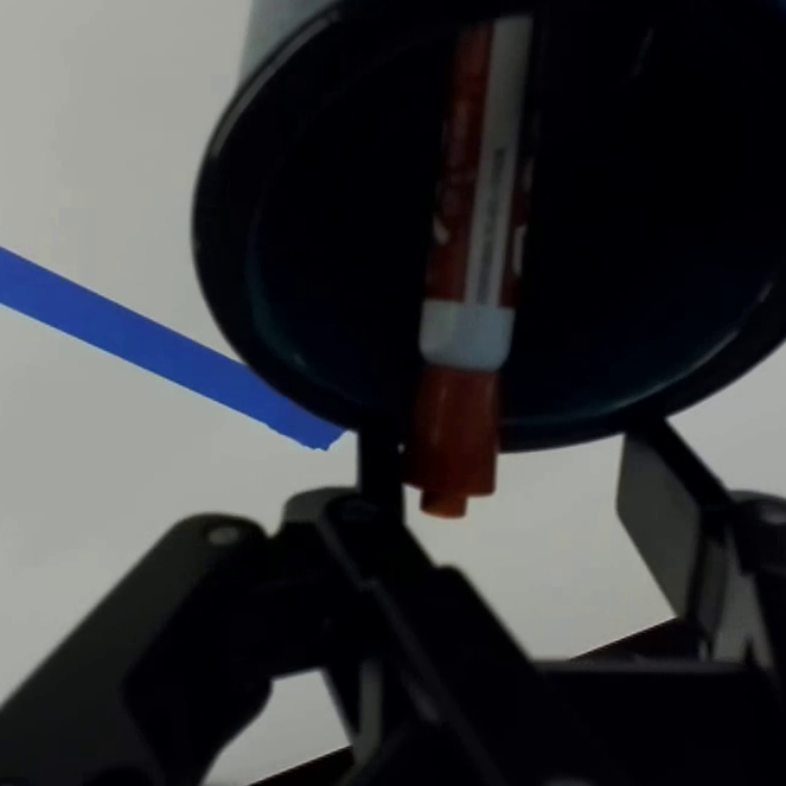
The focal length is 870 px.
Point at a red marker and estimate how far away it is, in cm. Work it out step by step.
Location: (489, 153)
Endpoints: (429, 259), (520, 270)
Span in pixels = sqrt((520 - 429)^2 + (270 - 259)^2) = 92 px
True span: about 1.6 cm
Depth = focal length * true span / span in pixels = 870 * 1.6 / 92 = 15.1 cm
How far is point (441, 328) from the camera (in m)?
0.156
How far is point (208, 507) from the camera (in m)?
0.379
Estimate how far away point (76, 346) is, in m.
0.299
